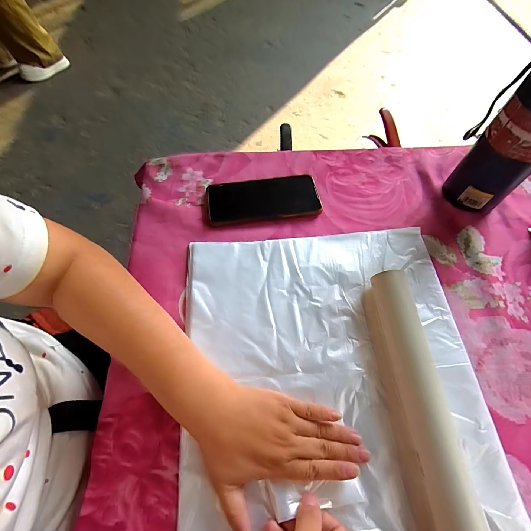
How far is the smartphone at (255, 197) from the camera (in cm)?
42.0
